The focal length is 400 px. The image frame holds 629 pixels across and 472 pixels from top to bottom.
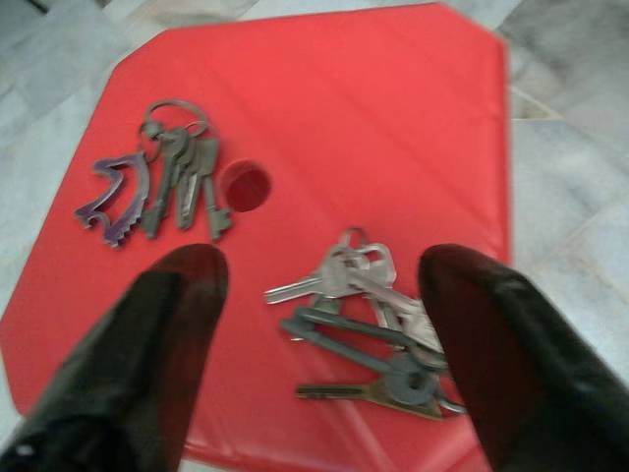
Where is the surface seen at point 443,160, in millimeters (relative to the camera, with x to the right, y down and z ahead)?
(64, -34, 191)

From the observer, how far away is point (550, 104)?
67.8 cm

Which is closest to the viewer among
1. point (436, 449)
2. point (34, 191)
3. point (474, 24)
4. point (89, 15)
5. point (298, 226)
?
point (436, 449)

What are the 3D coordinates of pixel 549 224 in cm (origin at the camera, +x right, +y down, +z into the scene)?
(36.4, -0.9, 59.9)

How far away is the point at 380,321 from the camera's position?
0.165 m

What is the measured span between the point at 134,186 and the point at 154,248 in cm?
4.4

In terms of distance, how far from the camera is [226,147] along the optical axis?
0.225 m

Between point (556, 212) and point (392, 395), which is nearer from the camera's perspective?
point (392, 395)

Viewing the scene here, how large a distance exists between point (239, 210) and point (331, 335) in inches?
3.19

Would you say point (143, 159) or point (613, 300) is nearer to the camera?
point (143, 159)

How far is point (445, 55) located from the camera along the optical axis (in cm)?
21.9

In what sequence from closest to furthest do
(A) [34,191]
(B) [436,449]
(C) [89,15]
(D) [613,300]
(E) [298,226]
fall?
1. (B) [436,449]
2. (E) [298,226]
3. (D) [613,300]
4. (A) [34,191]
5. (C) [89,15]

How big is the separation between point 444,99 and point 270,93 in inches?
3.91

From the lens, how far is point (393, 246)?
0.178 metres

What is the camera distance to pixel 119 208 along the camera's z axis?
0.734ft

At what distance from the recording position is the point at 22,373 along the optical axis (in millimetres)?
201

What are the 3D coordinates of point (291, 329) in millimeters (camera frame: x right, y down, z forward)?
(-9, 43, 171)

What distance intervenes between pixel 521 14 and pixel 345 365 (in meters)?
0.869

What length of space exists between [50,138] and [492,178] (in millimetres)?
1056

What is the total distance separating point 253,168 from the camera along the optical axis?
21.7cm

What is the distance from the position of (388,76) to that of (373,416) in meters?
0.174

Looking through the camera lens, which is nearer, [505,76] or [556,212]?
[505,76]

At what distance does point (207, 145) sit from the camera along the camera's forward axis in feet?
0.729
